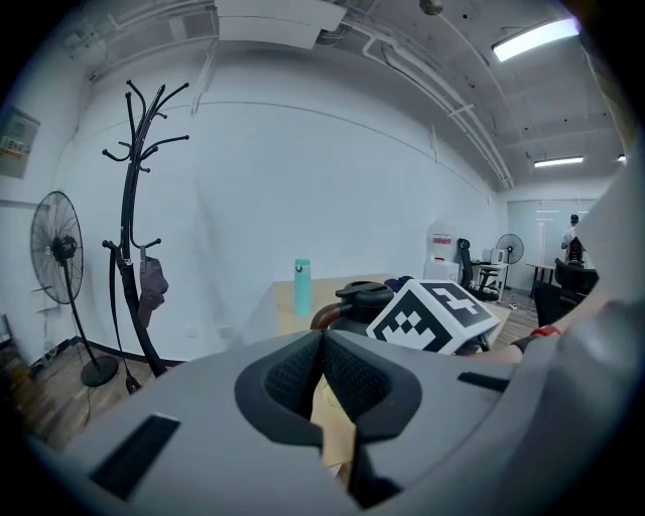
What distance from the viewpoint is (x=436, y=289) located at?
108mm

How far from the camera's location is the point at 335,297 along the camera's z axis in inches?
31.65

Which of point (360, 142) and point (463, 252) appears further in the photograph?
point (463, 252)

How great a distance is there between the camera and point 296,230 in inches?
44.43

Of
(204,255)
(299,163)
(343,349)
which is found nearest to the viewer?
(343,349)

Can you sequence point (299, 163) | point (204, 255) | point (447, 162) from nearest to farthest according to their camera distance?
point (204, 255)
point (299, 163)
point (447, 162)

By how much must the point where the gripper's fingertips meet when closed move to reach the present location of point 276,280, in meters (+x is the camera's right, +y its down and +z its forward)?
(-0.354, 0.140, 1.005)

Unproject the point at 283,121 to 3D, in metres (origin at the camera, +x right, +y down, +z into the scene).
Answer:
(-0.314, -1.081, 0.983)

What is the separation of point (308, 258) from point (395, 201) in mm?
1077

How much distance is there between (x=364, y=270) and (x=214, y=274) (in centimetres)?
123.7

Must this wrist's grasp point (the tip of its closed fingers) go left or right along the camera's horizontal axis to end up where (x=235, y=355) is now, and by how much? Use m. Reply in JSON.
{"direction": "left", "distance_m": 0.054}

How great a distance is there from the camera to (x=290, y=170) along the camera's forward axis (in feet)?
3.476

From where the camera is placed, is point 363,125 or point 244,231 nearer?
point 244,231

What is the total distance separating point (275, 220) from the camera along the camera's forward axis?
1.065 m

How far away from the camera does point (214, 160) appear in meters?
0.854

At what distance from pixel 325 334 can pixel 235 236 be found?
42.57 inches

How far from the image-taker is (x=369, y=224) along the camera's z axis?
4.450ft

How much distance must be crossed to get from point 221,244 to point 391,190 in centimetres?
159.3

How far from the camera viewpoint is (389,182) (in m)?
1.400

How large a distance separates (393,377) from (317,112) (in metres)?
1.668

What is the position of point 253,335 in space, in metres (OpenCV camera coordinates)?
(-0.559, 0.650, 1.093)

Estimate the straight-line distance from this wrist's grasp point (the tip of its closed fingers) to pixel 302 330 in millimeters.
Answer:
440

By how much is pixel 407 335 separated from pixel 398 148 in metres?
1.987

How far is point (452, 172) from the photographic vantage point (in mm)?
1878

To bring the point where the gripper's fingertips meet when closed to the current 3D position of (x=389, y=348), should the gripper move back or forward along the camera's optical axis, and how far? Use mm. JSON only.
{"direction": "back", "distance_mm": 33}

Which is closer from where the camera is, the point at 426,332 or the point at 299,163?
the point at 426,332

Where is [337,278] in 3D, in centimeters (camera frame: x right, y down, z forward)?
(11.9, 19.6, 124.9)
